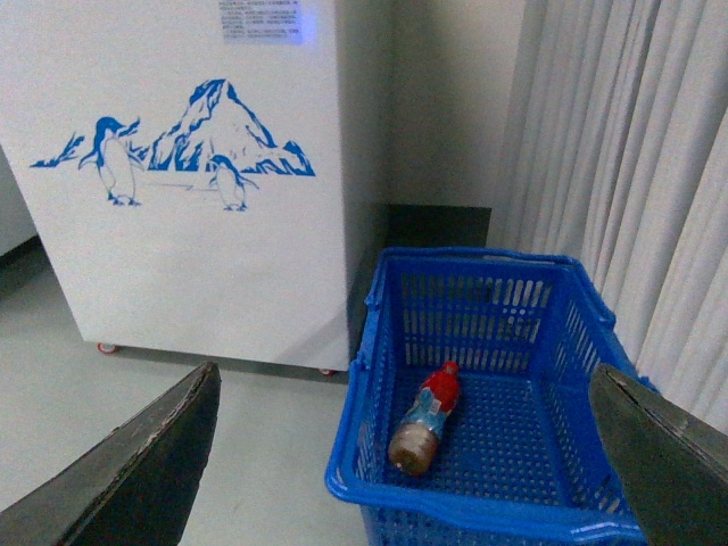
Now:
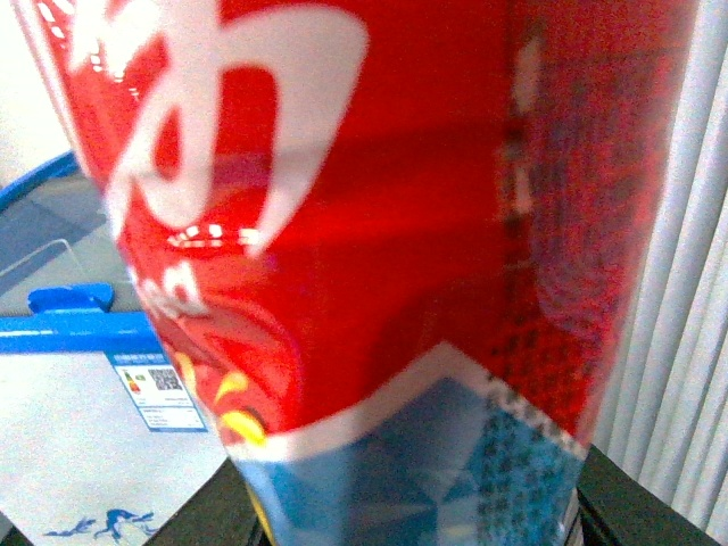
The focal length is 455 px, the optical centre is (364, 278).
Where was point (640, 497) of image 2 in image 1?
on the gripper
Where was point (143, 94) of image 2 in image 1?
out of view
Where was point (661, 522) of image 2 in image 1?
on the gripper
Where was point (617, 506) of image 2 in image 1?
on the gripper
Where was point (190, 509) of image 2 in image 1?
on the gripper
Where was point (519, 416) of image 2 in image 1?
moved
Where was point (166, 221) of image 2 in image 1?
out of view
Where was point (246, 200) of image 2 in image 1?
out of view
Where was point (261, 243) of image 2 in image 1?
out of view
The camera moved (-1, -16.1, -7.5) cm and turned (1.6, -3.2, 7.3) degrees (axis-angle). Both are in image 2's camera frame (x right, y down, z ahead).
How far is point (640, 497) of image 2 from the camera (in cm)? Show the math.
Match in image 1: it moves with the camera, so can't triangulate
Estimated depth ≈ 6.7 cm
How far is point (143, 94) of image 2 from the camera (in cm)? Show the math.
Match in image 1: out of view, so can't triangulate
Estimated depth ≈ 5.2 cm
